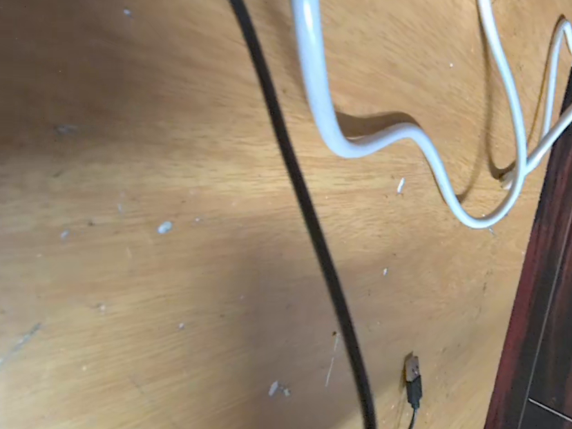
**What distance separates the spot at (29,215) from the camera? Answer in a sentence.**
It's 11.4 centimeters away.

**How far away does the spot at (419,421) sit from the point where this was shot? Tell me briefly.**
Approximately 36.1 centimeters.

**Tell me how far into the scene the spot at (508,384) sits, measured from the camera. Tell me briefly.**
Around 57.1 centimeters.

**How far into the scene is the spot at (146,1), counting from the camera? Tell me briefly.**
About 11.8 centimeters.

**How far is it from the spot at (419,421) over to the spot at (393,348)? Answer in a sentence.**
It's about 11.2 centimeters.

